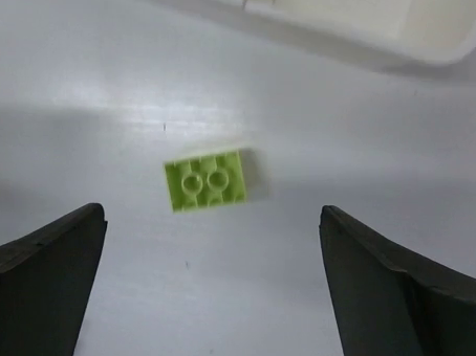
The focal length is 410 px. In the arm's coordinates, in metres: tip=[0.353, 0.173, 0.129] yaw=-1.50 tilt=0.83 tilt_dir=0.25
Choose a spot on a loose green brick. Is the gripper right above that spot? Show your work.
Loose green brick: pixel (209, 179)
Spot straight below the gripper: (253, 180)
Offset right in the image ≈ -0.024 m
Offset up in the image ≈ 0.003 m
Image right, in the arm's axes = (cos(yaw), sin(yaw)) = (cos(-1.50), sin(-1.50)) = (0.071, -0.997)
Image up, in the arm's axes = (-sin(yaw), cos(yaw)) = (0.997, 0.071)
Move = offset right * image right + offset up * image up = -0.024 * (0.071, -0.997) + 0.003 * (0.997, 0.071) = (0.001, 0.024) m
New position = tip + move = (0.353, 0.173) + (0.001, 0.024) = (0.354, 0.197) m
Distance to move = sqrt(0.001^2 + 0.024^2) = 0.024 m
Lined up (within 0.02 m)? 0.024 >= 0.02, so no
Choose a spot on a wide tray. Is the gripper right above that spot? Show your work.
Wide tray: pixel (353, 34)
Spot straight below the gripper: (253, 180)
Offset right in the image ≈ 0.052 m
Offset up in the image ≈ 0.069 m
Image right, in the arm's axes = (cos(yaw), sin(yaw)) = (cos(-1.50), sin(-1.50)) = (0.071, -0.997)
Image up, in the arm's axes = (-sin(yaw), cos(yaw)) = (0.997, 0.071)
Move = offset right * image right + offset up * image up = 0.052 * (0.071, -0.997) + 0.069 * (0.997, 0.071) = (0.072, -0.047) m
New position = tip + move = (0.353, 0.173) + (0.072, -0.047) = (0.425, 0.126) m
Distance to move = sqrt(0.072^2 + (-0.047)^2) = 0.086 m
Lined up (within 0.02 m)? 0.086 >= 0.02, so no
